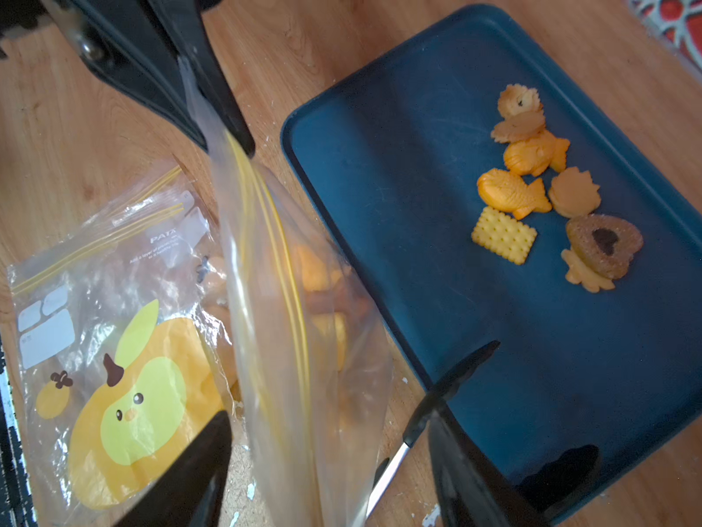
- nearer item, the spot at pixel (110, 141) vs the spot at pixel (106, 303): The spot at pixel (106, 303).
- estimated 3D distance, the spot at pixel (106, 303) to the counter at (56, 113): 23.4 cm.
- the counter at (56, 113) depth from viewpoint: 30.5 cm.
- the tray at (374, 137) depth estimate: 29.4 cm.
- the spot at pixel (173, 354)/the spot at pixel (45, 115) farther from lens: The spot at pixel (45, 115).
- the spot at pixel (356, 121) observed depth: 29.8 cm.
